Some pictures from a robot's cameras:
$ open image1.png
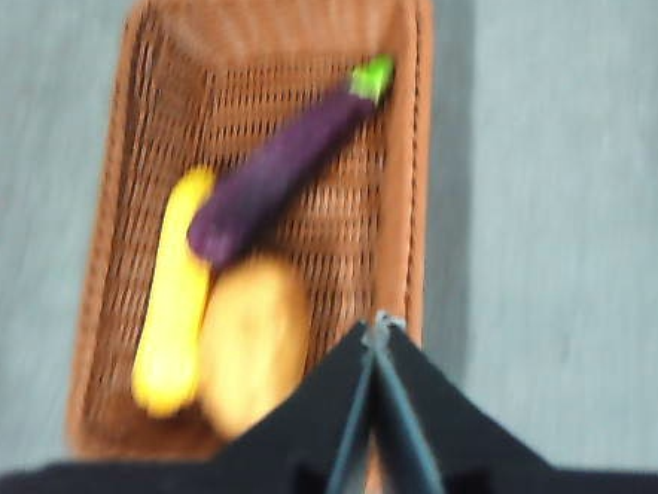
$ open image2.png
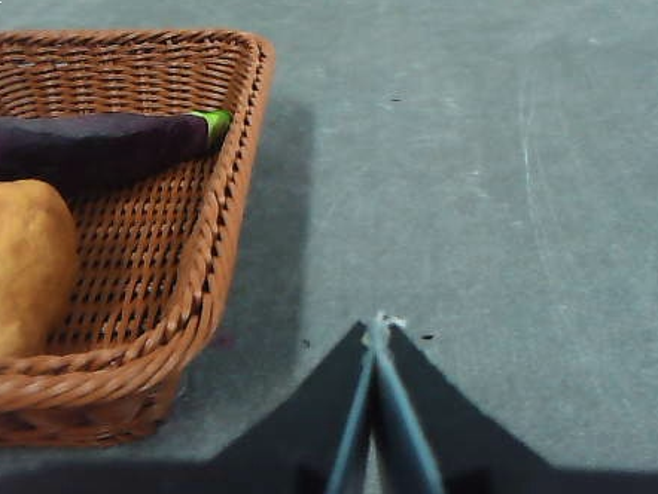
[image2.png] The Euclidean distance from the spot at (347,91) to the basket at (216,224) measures 10.7 inches.
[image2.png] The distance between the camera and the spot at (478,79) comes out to 20.2 inches.
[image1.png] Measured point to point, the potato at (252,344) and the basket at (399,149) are 5.4 inches apart.
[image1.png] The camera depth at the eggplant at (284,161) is 15.2 inches.
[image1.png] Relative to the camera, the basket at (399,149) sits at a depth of 15.2 inches.
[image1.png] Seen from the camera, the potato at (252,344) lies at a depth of 14.2 inches.
